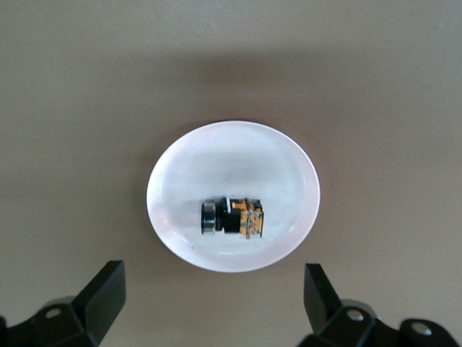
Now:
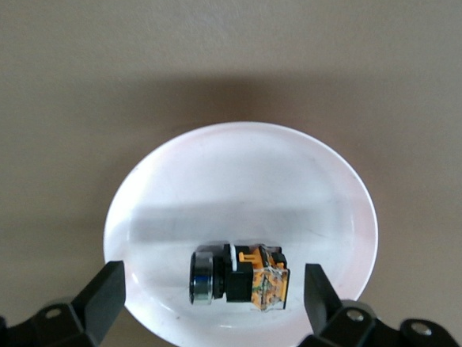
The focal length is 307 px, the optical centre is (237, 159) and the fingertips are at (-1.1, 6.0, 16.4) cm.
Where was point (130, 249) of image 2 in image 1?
[162, 202]
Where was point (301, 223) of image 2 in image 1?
[273, 184]
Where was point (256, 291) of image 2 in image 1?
[243, 226]
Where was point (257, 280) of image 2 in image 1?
[243, 218]
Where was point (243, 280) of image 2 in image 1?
[234, 218]
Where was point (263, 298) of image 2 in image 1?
[247, 230]
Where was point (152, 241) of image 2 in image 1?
[175, 196]
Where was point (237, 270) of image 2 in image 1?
[231, 213]
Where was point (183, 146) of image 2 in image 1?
[195, 136]
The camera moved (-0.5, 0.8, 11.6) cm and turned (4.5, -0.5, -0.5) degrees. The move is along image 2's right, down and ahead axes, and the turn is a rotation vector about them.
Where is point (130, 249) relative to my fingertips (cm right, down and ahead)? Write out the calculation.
Same point in image 1: (162, 202)
Lens distortion: small
Without the rotation = (162, 202) rotated by (-4.5, 0.5, 0.5) degrees = (163, 226)
Shift in x = 163 - 130 = 33 px
Pixels from centre = 163 - 237 = -74 px
Depth = (focal length * move right - pixels from centre * move ahead) / shift = (307 * (-0.5) - (-74) * 11.6) / 33 = (-153.5 - (-858.4)) / 33 = 704.9 / 33 = 21.4 cm
Right of the camera = (x - centre x) * depth / focal length = (130 - 237) * 21.4 / 307 = -7.5 cm
Down from the camera = (y - centre y) * depth / focal length = (249 - 159) * 21.4 / 307 = 6.3 cm
Offset = (right, down, depth) - fingertips = (-7.5, 6.3, 21.4) - (-1.1, 6.0, 16.4) = (-6.4, 0.3, 5.0) cm
If I closed now, would that point be between the fingertips? no
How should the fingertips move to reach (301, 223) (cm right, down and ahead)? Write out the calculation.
Same point in image 1: (273, 184)
Lens distortion: small, but the shift is too small to rely on once the turn is undone
Depth by eye ≈ 22.2 cm
Right of the camera = (x - centre x) * depth / focal length = (301 - 237) * 22.2 / 307 = 4.6 cm
Down from the camera = (y - centre y) * depth / focal length = (223 - 159) * 22.2 / 307 = 4.6 cm
Offset = (right, down, depth) - fingertips = (4.6, 4.6, 22.2) - (-1.1, 6.0, 16.4) = (5.7, -1.4, 5.8) cm
If I closed now, would that point be between the fingertips? no
